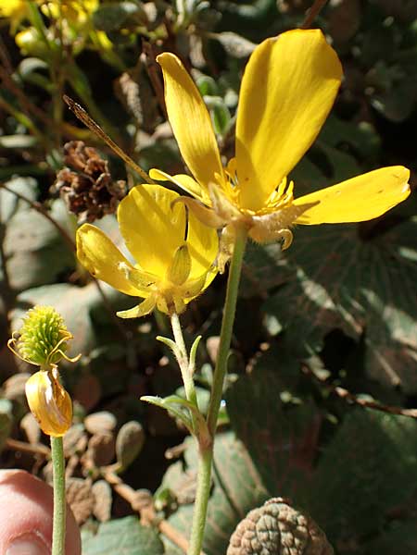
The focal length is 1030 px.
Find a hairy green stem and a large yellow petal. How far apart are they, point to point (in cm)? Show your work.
Hairy green stem: pixel (184, 364), depth ≈ 11.7 cm
Large yellow petal: pixel (283, 108), depth ≈ 11.6 cm
Difference in the image plane ≈ 3.1 cm
Depth difference = 11.7 - 11.6 = 0.1 cm
Total distance = sqrt(difference in the image plane^2 + depth difference^2) = sqrt(3.1^2 + 0.1^2) = 3.1 cm
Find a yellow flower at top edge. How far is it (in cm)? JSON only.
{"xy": [271, 144], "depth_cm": 11.8}
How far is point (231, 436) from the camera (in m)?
0.173
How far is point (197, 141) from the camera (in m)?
0.118
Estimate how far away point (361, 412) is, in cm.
17.0
